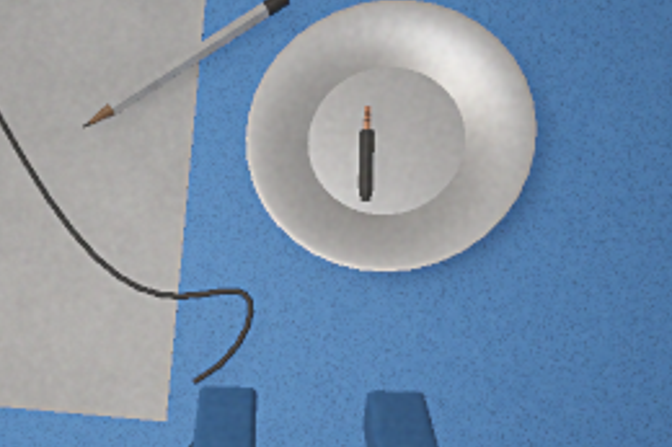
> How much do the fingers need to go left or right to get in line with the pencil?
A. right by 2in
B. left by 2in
B
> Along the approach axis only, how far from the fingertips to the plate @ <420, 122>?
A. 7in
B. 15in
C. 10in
C
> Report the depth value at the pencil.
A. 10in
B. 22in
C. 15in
C
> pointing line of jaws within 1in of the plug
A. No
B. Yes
A
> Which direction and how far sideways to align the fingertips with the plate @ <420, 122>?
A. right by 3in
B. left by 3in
A
